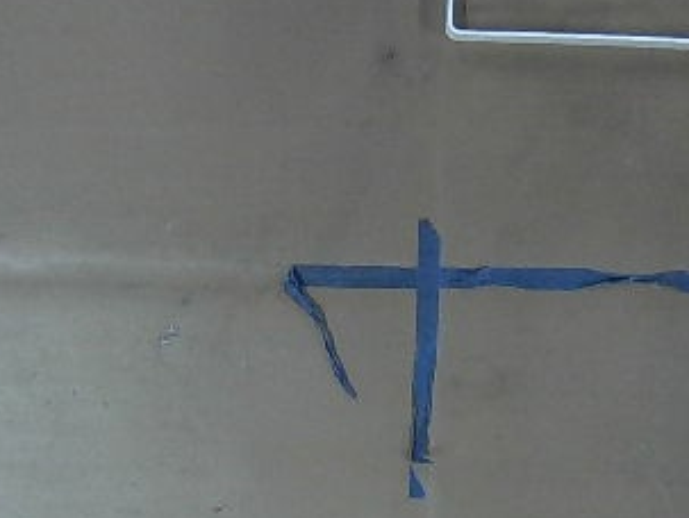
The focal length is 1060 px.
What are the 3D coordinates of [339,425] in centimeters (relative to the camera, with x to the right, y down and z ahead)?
(-0.2, 7.7, 48.3)

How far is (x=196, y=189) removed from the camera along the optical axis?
0.484 meters

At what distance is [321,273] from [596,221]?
126 mm

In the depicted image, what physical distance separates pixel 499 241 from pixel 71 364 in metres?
0.204

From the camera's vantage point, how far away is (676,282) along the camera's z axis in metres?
0.484

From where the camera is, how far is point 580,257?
0.484 metres

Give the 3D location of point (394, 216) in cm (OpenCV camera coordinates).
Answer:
(2.2, -1.9, 48.4)

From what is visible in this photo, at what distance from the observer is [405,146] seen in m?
0.484

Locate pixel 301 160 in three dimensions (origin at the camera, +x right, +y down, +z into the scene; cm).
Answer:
(-2.0, -4.4, 48.4)

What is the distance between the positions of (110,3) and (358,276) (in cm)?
16.6

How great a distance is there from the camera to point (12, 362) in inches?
19.01

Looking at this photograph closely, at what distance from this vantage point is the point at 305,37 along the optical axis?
484 mm

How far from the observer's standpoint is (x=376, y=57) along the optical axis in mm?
484

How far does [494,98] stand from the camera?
48.4 cm

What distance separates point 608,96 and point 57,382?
0.923ft

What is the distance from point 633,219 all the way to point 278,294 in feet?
0.535

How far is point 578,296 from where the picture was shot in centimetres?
48.4

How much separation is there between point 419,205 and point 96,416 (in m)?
0.178
